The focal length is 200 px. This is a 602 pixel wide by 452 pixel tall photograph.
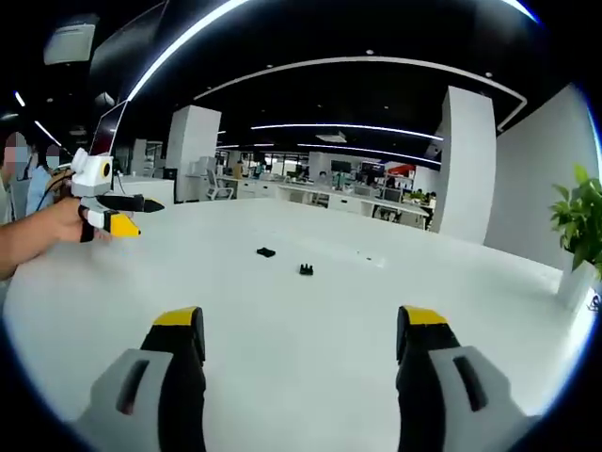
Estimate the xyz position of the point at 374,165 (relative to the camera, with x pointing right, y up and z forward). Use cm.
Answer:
(185.9, 146.4, 452.4)

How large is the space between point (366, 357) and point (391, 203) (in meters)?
2.60

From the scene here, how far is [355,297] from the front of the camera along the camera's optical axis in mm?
242

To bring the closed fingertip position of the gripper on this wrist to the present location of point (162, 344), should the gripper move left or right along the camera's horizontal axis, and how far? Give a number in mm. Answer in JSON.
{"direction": "left", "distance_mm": 72}

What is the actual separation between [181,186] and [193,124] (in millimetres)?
1578

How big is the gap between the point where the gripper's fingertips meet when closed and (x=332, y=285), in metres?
0.15

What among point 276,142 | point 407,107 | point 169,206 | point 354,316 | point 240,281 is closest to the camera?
point 354,316

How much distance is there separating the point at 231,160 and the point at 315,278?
555.9 cm

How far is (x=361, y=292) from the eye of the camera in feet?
0.84

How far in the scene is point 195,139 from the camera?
160.45 inches

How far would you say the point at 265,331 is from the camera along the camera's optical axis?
0.17 m

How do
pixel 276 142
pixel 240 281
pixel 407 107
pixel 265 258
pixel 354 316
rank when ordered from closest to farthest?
pixel 354 316 < pixel 240 281 < pixel 265 258 < pixel 407 107 < pixel 276 142

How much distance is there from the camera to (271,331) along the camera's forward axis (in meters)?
0.17

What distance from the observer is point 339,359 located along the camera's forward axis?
0.460 ft

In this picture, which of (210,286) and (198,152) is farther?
(198,152)

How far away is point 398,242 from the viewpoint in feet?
1.72

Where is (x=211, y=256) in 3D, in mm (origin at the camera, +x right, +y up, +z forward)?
(-149, -55, 307)

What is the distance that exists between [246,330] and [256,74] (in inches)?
147.45

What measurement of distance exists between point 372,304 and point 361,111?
4.35 metres

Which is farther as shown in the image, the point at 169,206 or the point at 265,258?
the point at 169,206

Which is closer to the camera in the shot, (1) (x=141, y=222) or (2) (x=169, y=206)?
(1) (x=141, y=222)

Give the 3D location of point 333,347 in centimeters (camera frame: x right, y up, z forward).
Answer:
(3.1, -11.4, 15.4)

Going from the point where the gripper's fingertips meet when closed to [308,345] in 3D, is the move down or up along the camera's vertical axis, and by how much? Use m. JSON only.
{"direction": "down", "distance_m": 0.055}

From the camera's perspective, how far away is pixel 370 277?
0.30 meters

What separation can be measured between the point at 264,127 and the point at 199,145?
72.24 inches

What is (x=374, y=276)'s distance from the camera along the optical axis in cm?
30.6

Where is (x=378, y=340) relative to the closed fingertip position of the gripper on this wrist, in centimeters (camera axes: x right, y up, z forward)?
(6.8, -6.2, 3.6)
